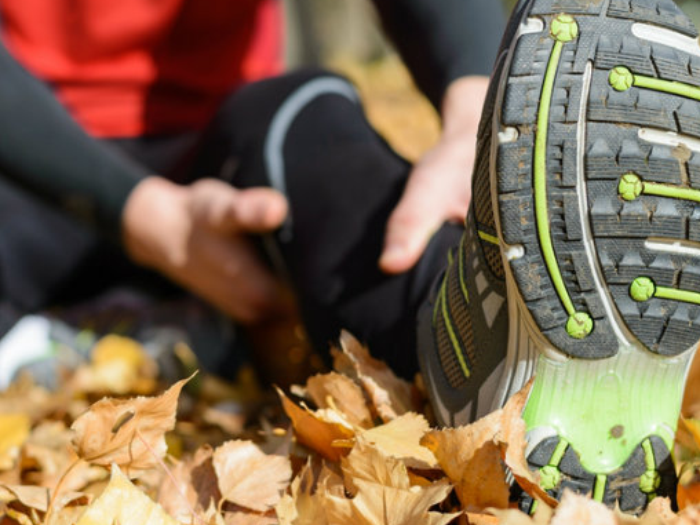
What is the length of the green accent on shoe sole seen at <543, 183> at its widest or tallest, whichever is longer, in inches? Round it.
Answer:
5
